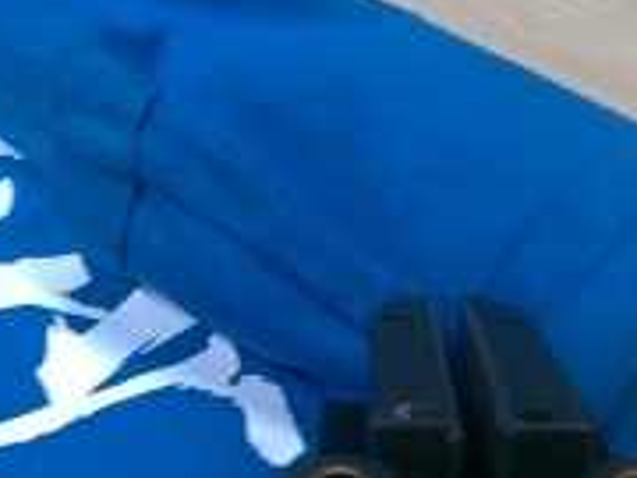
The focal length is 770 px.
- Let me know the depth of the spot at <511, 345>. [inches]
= 3.3
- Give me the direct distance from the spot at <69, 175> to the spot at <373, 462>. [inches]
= 3.7
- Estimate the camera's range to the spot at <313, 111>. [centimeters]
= 14.0
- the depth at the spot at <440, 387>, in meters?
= 0.077
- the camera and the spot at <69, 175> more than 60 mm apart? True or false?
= True.
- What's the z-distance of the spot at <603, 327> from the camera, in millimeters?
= 99
